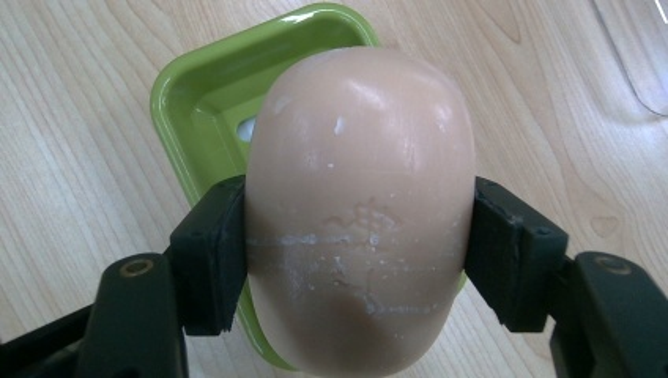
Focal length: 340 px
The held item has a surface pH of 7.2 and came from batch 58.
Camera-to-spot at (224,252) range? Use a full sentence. In this image, the depth of the spot at (224,252) is roughly 0.070 meters.
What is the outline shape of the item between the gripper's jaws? a rounded oval
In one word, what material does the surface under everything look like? Wood
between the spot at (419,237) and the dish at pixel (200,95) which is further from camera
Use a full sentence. Of the spot at (419,237) and the dish at pixel (200,95), the more remote from the camera is the dish at pixel (200,95).
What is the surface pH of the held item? pH 7.2
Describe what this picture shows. A black two-jaw gripper holds a smooth, peach-coloured soap bar above a green dish on a light wood-grain surface.
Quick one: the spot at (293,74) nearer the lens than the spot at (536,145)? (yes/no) yes
